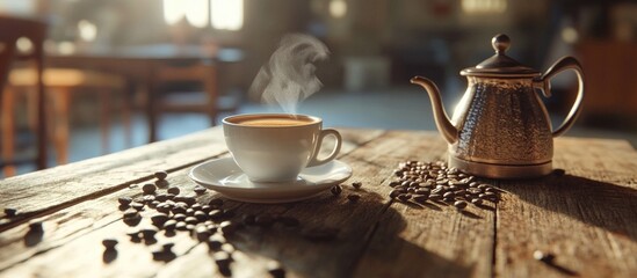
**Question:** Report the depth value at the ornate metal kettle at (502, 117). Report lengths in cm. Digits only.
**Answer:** 90.8

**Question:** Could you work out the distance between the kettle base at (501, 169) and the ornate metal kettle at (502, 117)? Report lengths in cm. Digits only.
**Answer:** 5.5

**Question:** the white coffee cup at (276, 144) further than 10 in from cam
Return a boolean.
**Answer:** true

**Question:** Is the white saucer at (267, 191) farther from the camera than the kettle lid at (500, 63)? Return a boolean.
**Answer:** false

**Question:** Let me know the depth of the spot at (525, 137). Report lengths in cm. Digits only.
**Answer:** 90.3

